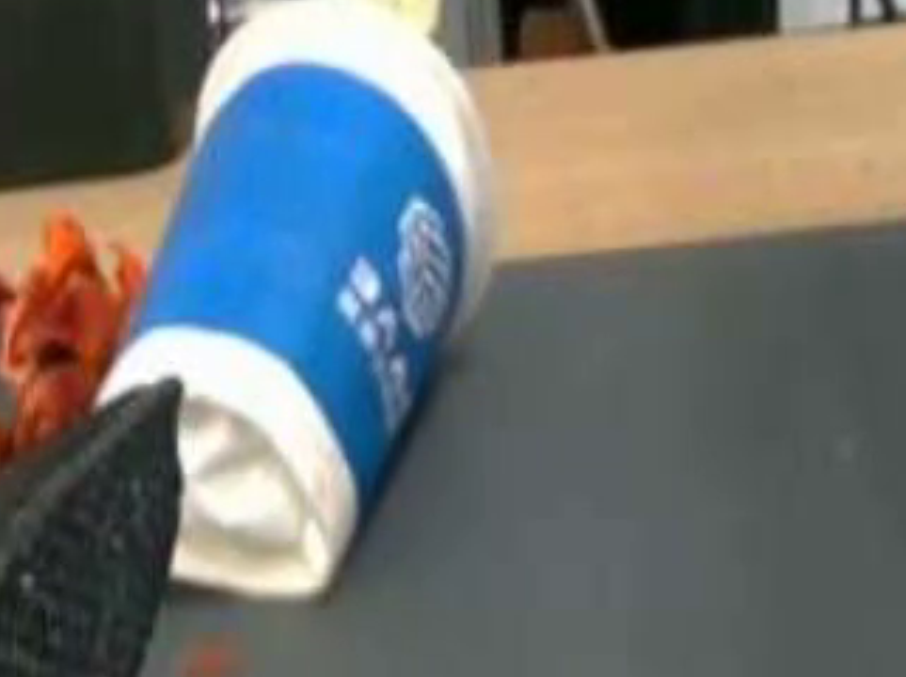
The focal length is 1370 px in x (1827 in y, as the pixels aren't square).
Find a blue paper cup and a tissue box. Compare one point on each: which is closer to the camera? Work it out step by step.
Blue paper cup: pixel (320, 272), depth ≈ 33.6 cm
Tissue box: pixel (29, 69), depth ≈ 61.0 cm
Comparison: 33.6 < 61.0
Closer: blue paper cup
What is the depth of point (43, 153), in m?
0.62
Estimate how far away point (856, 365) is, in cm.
40.1
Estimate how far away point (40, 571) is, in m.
0.10
